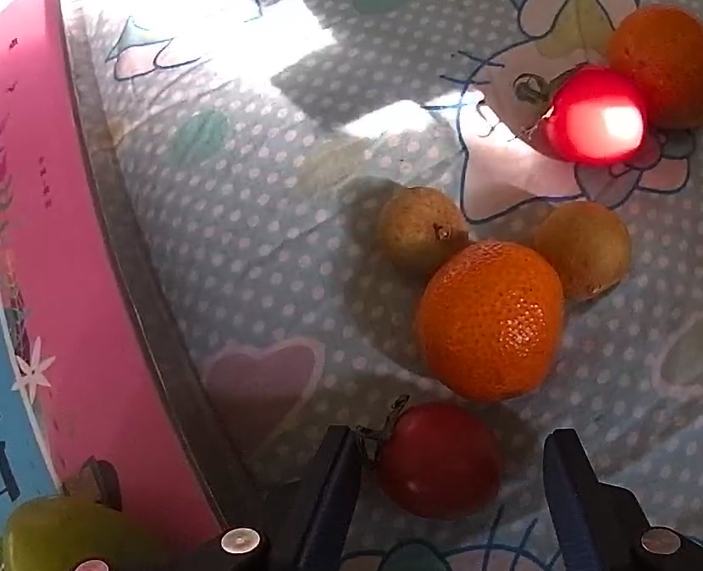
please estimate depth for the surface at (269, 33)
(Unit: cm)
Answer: 17.2 centimeters
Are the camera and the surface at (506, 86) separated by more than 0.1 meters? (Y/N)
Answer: Y
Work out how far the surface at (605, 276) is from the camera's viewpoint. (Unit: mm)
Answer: 122 millimeters
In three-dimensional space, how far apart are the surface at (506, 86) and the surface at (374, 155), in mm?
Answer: 48 millimeters
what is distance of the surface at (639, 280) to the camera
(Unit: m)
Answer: 0.130 meters
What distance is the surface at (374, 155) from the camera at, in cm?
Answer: 15.2 centimeters
